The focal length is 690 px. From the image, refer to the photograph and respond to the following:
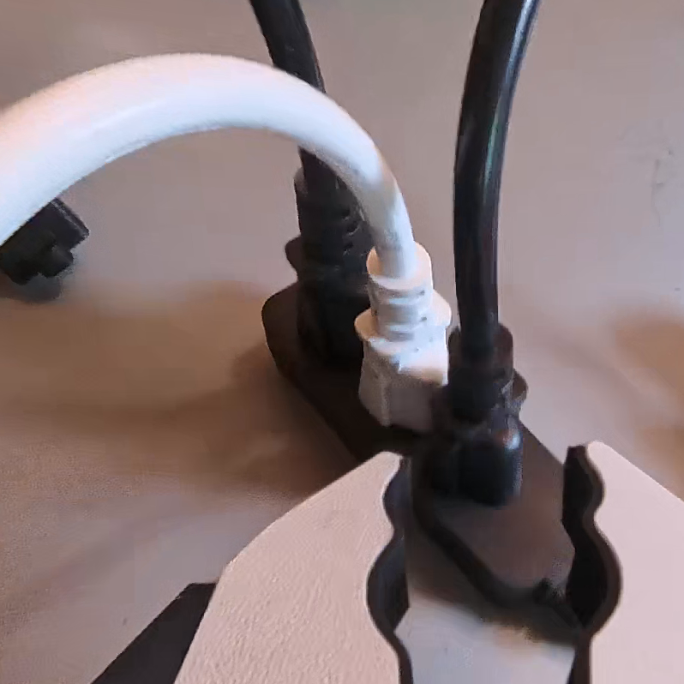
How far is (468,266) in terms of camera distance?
0.133 metres

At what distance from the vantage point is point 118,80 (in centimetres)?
9.2

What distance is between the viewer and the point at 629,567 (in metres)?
0.083

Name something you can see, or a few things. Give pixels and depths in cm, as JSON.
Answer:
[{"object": "black power strip", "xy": [503, 546], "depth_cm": 17.3}]

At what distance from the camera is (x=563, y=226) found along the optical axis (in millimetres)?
285
